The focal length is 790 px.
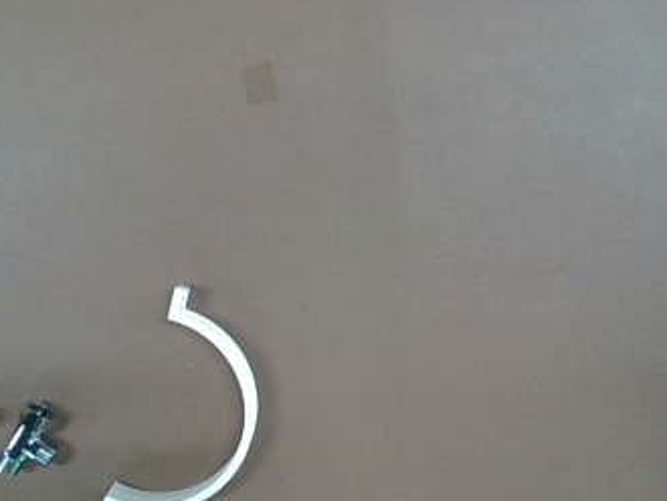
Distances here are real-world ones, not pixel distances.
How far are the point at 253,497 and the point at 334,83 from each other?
331mm

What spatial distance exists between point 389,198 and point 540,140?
12.4 cm

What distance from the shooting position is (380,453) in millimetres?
617

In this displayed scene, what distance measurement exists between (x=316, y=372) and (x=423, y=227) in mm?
140

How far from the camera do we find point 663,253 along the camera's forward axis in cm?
60.6

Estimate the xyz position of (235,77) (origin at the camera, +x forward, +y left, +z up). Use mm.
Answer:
(599, 75, 132)

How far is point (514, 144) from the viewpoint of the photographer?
23.68 inches

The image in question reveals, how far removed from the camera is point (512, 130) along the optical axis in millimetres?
601

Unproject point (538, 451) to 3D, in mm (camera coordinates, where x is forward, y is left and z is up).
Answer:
(616, -161, -158)

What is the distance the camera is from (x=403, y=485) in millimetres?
618

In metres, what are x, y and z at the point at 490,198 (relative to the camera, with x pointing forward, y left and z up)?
(0.604, -0.120, 0.040)

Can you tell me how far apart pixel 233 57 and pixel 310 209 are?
13.0 cm

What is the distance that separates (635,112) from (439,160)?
153 mm

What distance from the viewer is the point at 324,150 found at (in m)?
0.602

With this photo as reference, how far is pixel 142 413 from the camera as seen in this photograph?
24.21 inches

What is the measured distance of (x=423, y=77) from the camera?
599 millimetres

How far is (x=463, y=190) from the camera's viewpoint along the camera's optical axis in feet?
1.981

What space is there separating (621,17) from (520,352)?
0.267 m
